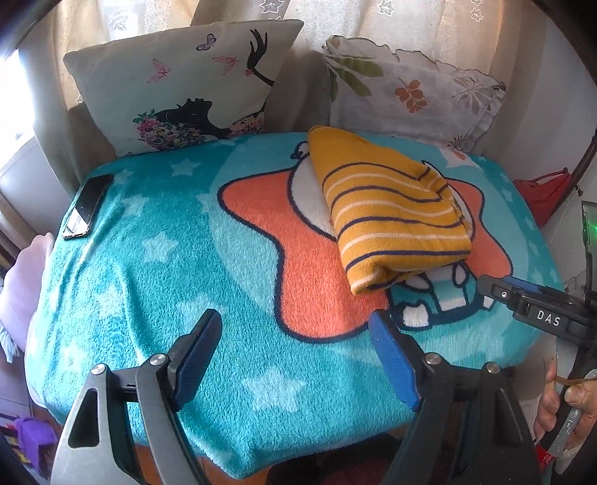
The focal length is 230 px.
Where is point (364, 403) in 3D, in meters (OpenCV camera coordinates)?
(0.070, 0.156, 0.188)

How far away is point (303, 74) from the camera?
0.355m

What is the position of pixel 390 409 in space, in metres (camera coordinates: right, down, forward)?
(0.100, 0.168, 0.185)

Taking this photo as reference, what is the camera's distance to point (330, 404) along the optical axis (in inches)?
7.44

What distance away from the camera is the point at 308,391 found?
0.196 metres

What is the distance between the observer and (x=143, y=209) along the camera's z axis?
304mm

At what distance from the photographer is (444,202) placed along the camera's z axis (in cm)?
26.4

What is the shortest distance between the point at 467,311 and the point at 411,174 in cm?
21.5

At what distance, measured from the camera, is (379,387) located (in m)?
0.199

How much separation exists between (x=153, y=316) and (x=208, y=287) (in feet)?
0.258

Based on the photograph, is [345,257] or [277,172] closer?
[345,257]

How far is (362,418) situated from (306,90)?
1.785 feet

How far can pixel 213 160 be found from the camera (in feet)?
1.212

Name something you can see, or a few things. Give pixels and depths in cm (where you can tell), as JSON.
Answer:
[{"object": "red bag", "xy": [544, 190]}, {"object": "turquoise cartoon blanket", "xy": [156, 284], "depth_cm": 24.5}, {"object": "black phone", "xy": [87, 205]}]

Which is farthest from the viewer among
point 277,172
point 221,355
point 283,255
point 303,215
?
point 277,172

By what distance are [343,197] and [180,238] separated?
217mm

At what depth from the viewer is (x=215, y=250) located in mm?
276

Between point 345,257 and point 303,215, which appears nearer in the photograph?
point 345,257
